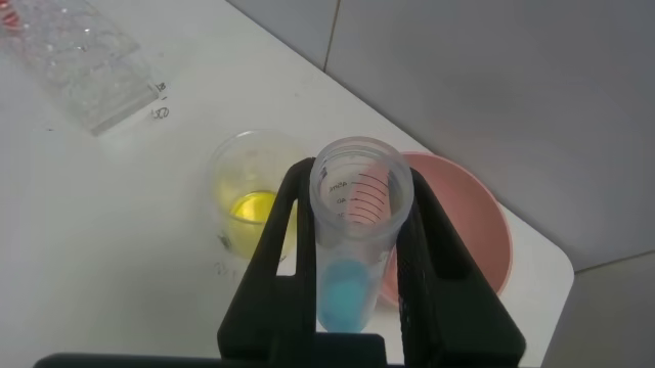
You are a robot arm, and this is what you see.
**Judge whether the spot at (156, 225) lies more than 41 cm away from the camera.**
no

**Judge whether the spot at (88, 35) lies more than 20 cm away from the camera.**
yes

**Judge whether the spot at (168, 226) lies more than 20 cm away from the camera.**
yes

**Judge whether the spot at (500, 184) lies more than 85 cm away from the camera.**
no

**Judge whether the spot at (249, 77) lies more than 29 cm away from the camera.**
yes

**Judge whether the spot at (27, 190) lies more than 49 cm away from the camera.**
no

